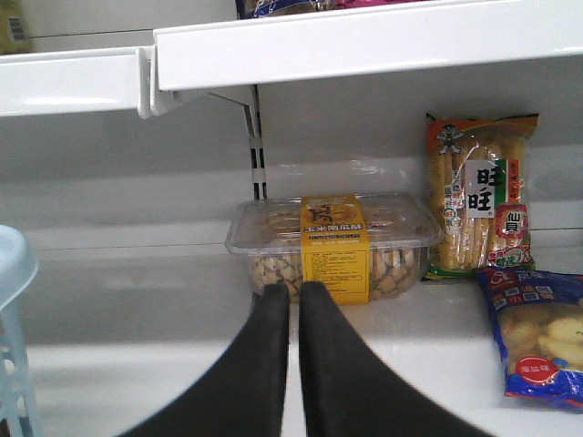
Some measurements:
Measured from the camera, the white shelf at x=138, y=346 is 48.5 centimeters away.
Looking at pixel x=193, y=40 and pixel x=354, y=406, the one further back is pixel x=193, y=40.
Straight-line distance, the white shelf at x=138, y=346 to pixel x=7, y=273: 28.1 centimeters.
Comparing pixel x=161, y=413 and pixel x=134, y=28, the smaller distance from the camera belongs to pixel x=161, y=413.
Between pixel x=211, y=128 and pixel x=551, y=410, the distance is 47.6 centimeters.
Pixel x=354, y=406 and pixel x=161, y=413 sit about 2.7 centimeters from each other.
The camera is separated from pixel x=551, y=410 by 36.3 centimeters.
